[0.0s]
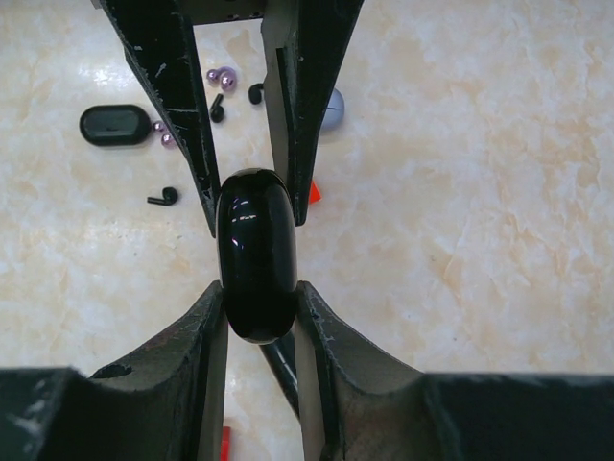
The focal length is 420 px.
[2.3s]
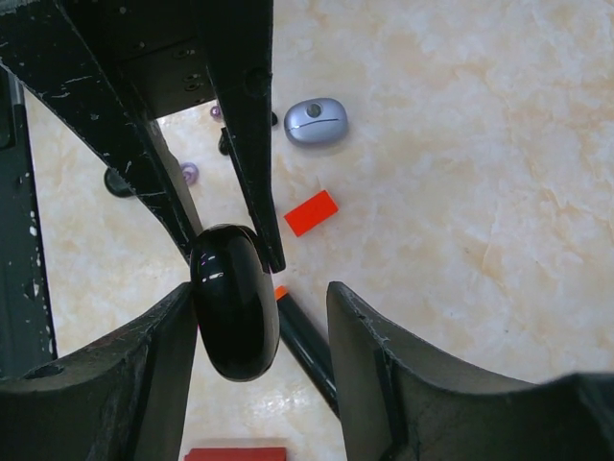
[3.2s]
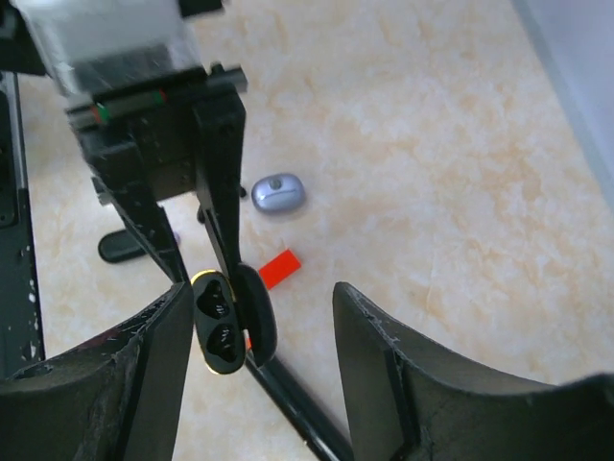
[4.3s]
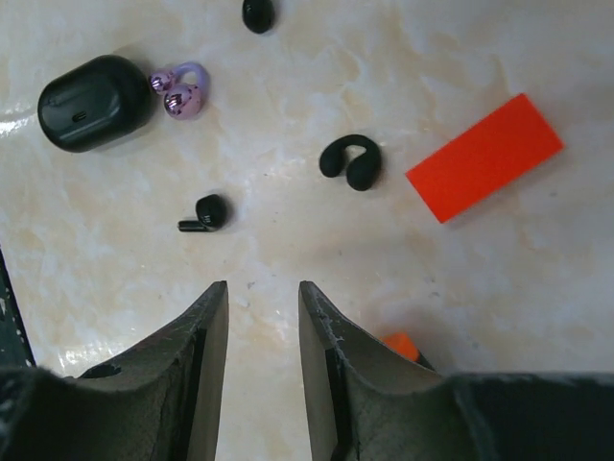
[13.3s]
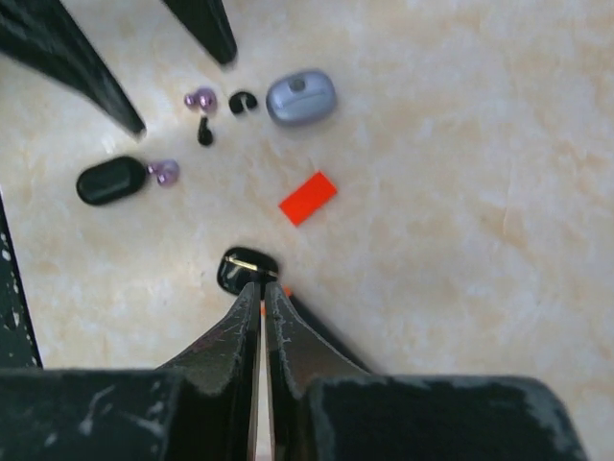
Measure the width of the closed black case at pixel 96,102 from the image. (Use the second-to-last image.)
Roughly 39 mm
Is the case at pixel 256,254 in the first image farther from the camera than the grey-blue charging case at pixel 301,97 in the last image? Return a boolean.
False
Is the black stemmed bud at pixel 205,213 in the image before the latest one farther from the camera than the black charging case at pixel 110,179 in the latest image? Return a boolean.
False
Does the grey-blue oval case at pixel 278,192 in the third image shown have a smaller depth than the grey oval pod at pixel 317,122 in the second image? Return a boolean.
False
